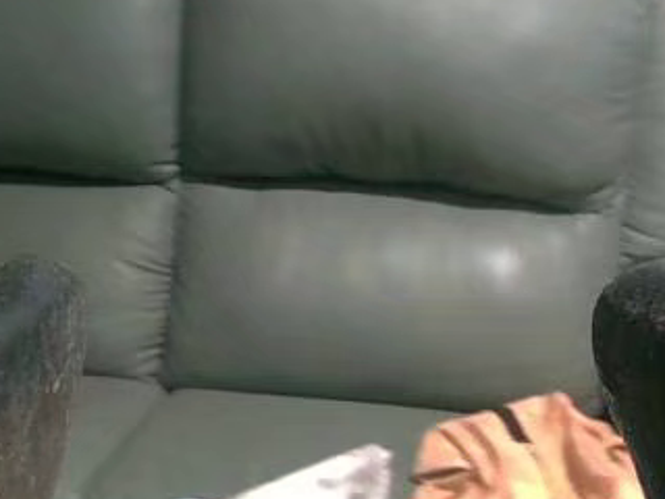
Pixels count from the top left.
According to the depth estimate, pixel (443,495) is 82.2 cm from the camera.
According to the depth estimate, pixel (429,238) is 100.3 cm from the camera.
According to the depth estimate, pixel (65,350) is 9.0 cm from the camera.
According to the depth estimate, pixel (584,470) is 82.9 cm from the camera.
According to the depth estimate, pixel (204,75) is 102.9 cm from the camera.
